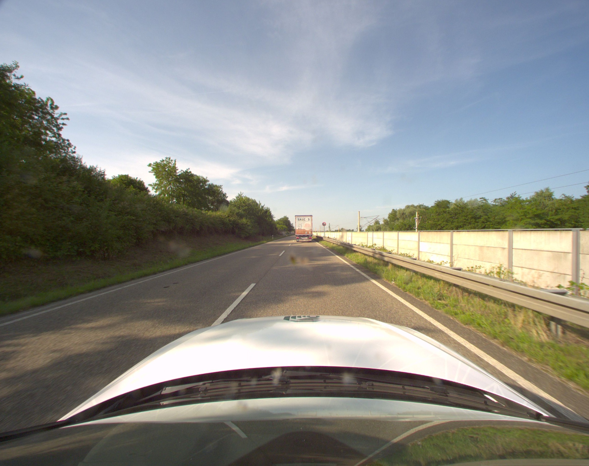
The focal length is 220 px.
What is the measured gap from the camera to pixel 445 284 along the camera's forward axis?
536 centimetres

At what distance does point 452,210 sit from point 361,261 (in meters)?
72.1

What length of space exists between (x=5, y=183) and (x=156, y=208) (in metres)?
10.8

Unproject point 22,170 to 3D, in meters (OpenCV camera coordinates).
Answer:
(-10.95, -2.38, 8.74)

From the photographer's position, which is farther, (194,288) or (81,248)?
(81,248)

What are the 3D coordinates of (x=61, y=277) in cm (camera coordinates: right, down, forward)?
(-808, 152, 749)

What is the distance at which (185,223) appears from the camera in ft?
70.1

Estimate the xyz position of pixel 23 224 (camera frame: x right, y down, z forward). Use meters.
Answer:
(-9.58, -0.26, 7.67)

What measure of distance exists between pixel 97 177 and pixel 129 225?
9.49 ft

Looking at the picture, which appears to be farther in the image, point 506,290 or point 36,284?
point 36,284

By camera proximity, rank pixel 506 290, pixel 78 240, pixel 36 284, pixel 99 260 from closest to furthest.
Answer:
pixel 506 290 → pixel 36 284 → pixel 78 240 → pixel 99 260

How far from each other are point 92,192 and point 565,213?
9256cm

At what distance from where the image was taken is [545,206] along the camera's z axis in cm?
5990

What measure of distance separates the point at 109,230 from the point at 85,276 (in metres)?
2.95

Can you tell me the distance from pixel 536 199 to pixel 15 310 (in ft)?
297

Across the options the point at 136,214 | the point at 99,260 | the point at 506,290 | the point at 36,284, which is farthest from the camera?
the point at 136,214

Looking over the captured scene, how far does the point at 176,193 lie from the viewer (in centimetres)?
4298

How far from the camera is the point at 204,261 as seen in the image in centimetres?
1223

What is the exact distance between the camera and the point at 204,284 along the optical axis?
21.7 feet

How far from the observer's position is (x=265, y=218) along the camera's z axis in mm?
55044

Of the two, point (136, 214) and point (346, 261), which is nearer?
point (346, 261)

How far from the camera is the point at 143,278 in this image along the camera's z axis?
7.48 meters

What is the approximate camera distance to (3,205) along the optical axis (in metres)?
7.41
